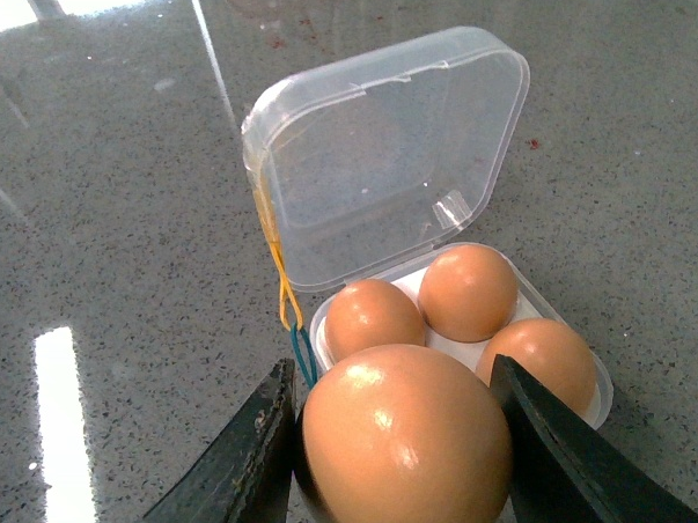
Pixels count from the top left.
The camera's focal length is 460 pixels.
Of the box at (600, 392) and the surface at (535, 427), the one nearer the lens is the surface at (535, 427).
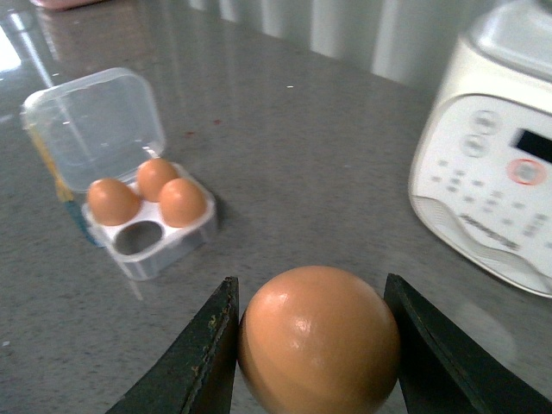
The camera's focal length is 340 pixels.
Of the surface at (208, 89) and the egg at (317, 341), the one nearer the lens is the egg at (317, 341).
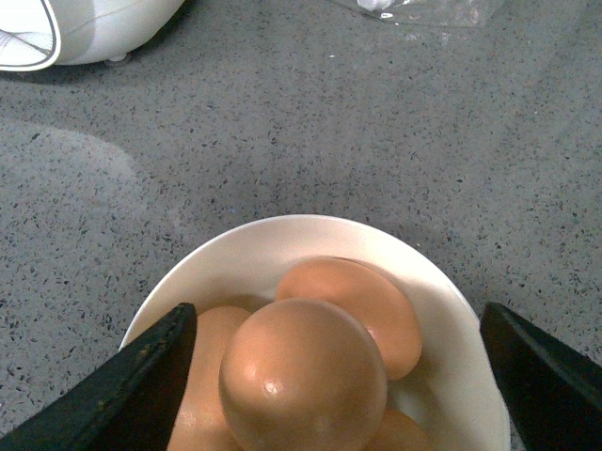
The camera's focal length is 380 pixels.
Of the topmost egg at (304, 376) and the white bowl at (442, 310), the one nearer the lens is the topmost egg.
